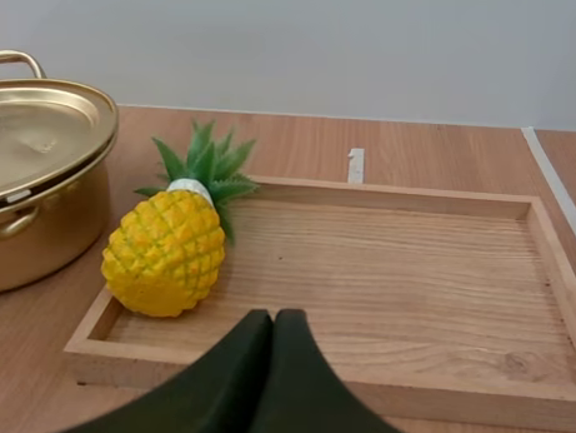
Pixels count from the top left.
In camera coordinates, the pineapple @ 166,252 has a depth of 9.3 in.
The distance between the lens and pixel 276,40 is 17.2 in.
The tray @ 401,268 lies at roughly 11.6 in from the camera.
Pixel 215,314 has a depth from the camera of 10.7 in.
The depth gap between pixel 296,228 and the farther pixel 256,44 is 4.5 in.
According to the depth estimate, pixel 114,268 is 9.5 in from the camera.
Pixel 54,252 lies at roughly 11.9 in from the camera.
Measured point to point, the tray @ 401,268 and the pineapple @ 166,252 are 5.6 in apart.
